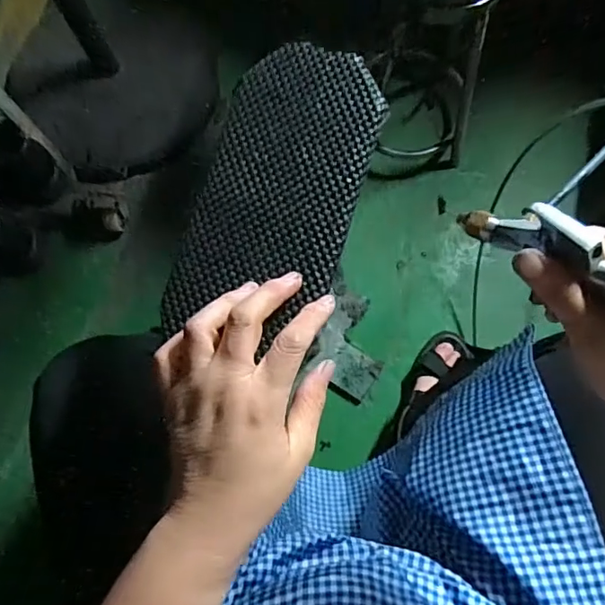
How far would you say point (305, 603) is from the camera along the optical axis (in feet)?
1.311

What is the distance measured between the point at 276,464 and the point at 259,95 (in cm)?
24.4

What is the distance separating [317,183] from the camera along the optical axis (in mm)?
337

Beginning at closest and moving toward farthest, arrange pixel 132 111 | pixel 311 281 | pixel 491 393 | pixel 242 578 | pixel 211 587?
pixel 211 587 < pixel 311 281 < pixel 242 578 < pixel 491 393 < pixel 132 111

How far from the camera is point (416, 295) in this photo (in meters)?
1.022

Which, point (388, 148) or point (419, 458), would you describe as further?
point (388, 148)

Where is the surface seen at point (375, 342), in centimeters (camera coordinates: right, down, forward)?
(14.3, 7.8, 100.0)

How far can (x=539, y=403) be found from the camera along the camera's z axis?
49.6 centimetres

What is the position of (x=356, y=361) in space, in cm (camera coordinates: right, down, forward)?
(10.4, 11.2, 97.8)

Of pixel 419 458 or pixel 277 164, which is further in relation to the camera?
pixel 419 458

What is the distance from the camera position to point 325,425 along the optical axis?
96.4 cm

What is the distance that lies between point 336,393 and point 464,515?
495 mm

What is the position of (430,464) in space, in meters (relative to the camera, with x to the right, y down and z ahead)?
(0.133, 0.168, 0.531)

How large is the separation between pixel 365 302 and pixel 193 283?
70.2 cm

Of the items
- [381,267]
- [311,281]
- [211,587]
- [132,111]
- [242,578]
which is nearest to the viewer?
[211,587]

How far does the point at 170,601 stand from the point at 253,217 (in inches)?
9.02

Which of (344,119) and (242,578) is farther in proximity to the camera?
(242,578)

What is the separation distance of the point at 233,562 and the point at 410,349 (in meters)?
0.756

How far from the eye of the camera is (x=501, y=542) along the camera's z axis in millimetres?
449

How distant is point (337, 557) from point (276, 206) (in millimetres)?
316

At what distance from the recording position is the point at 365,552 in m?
0.460

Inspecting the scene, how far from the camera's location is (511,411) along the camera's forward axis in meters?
0.508

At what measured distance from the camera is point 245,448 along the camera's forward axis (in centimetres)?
27.5
